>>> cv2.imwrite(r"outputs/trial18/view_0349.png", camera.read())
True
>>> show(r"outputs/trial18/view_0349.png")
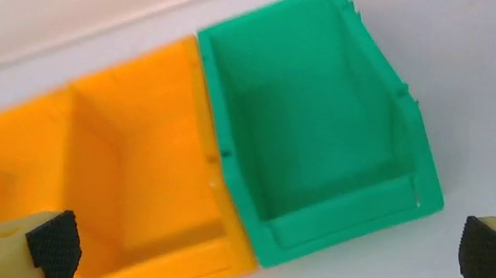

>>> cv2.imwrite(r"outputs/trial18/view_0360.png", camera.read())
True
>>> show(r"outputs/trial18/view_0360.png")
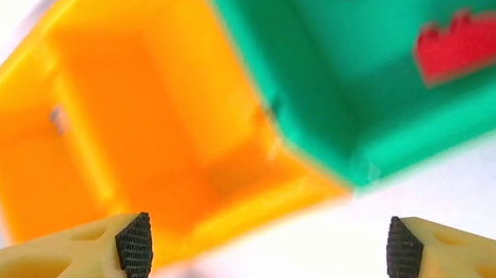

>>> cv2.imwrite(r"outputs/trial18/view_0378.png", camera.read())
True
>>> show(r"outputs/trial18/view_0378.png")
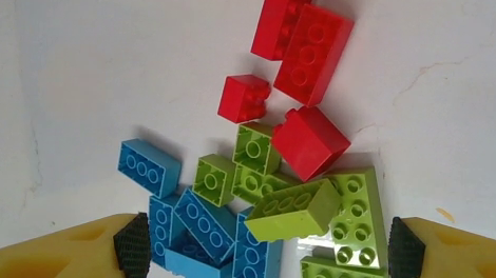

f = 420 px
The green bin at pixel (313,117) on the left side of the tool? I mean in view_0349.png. No.
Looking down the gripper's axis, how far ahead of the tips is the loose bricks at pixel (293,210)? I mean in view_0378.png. Around 140 millimetres.
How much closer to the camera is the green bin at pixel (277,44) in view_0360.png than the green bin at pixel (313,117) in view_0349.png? 145 millimetres.
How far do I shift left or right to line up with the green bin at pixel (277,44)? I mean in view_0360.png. Right: 4 millimetres.
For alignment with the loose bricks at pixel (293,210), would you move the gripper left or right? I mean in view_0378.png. Right.
